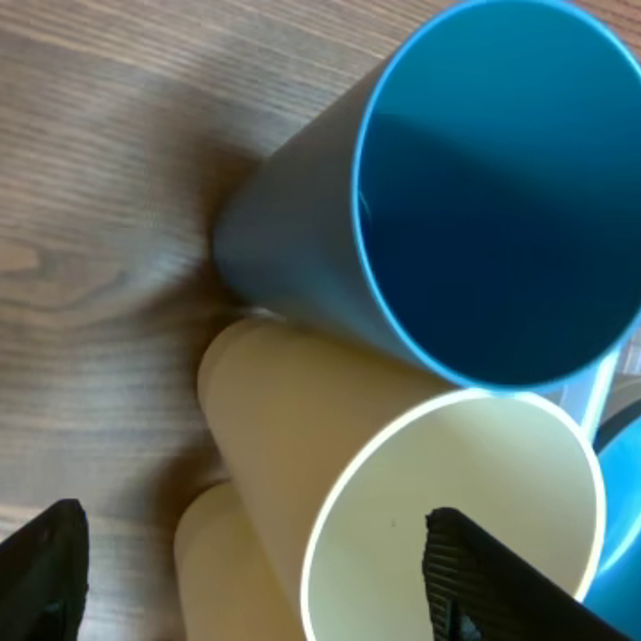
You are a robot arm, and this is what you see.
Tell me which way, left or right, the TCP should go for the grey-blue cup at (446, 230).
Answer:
Right
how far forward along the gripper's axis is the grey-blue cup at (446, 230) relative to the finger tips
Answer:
~146 mm
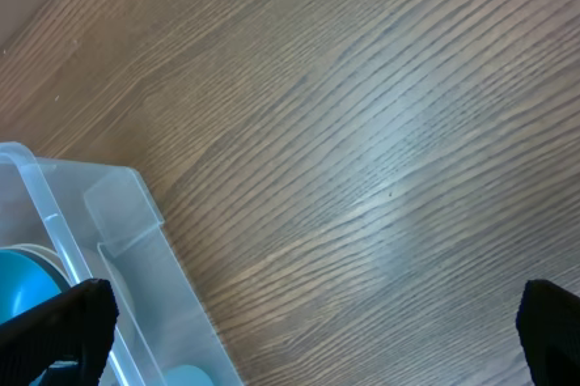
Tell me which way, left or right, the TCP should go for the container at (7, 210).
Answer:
Left
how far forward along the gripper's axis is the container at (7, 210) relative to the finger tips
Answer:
~245 mm
